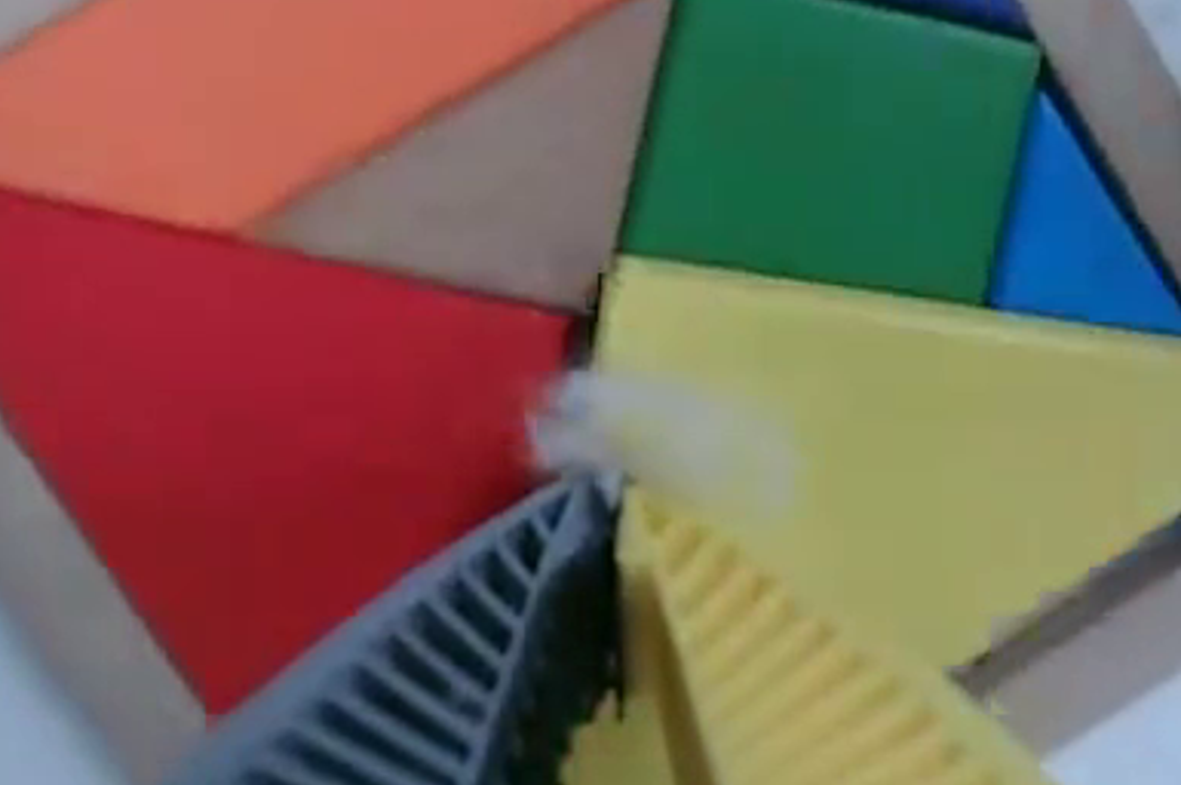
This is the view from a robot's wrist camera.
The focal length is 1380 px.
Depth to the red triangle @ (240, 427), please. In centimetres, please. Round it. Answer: About 13 centimetres from the camera.
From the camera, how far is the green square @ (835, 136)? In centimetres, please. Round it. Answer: Depth: 13 centimetres.
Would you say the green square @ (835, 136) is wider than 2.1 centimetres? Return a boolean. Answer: true
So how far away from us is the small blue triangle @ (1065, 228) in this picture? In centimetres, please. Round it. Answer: Around 13 centimetres.
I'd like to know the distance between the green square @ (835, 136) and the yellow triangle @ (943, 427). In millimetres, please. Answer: About 30 millimetres apart.
